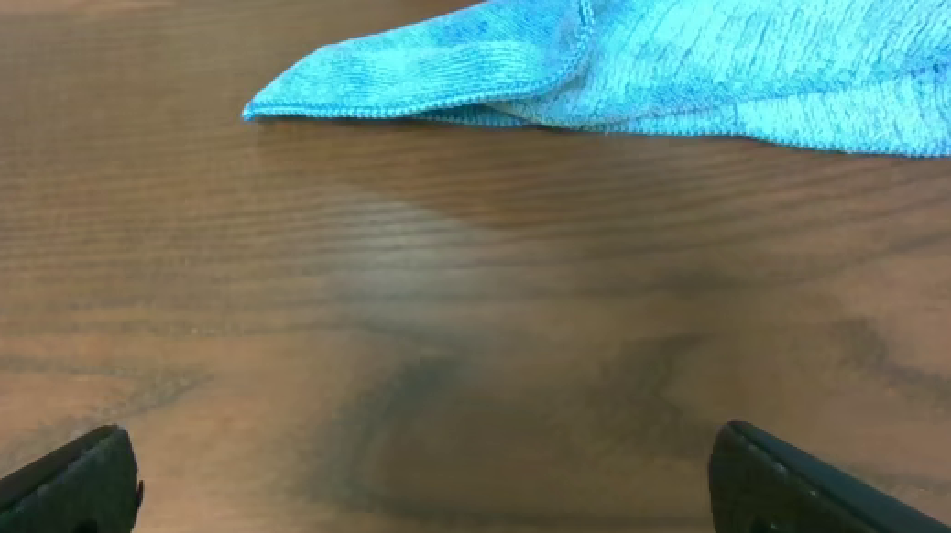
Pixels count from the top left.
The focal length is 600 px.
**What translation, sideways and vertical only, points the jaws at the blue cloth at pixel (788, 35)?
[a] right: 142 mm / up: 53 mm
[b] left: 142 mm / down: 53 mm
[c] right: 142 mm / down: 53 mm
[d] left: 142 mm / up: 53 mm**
[a]

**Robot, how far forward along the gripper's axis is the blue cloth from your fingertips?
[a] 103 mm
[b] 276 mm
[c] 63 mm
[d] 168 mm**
[d]

